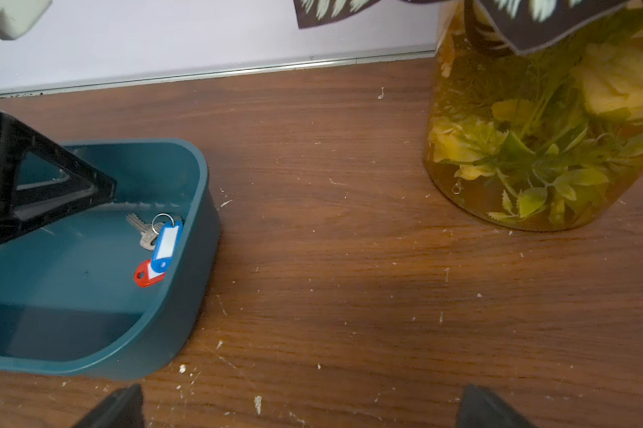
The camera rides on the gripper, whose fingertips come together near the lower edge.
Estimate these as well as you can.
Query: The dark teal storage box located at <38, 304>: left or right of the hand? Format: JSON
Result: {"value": "left"}
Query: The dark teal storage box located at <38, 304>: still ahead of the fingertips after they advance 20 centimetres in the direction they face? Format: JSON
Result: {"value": false}
